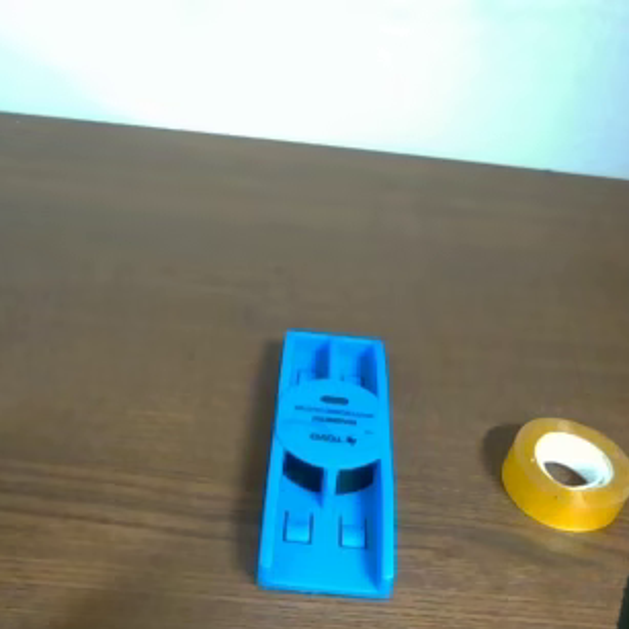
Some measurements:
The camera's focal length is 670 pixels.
- Determine whether the small yellow tape roll is narrower than 10 cm. Yes or no?
- yes
- How much is the width of the blue plastic case in cm? Roughly is fine. Reply in plain English.
- A gripper closing on the blue plastic case needs an opening of about 5 cm.
- How far back from the lens is the blue plastic case in cm? Roughly is fine. Reply in plain English.
- The distance from the camera to the blue plastic case is 28 cm.
- Estimate how far from the lens the small yellow tape roll is. I need it in cm. Roughly is fine. Reply in plain English.
- The distance between the lens and the small yellow tape roll is 32 cm.
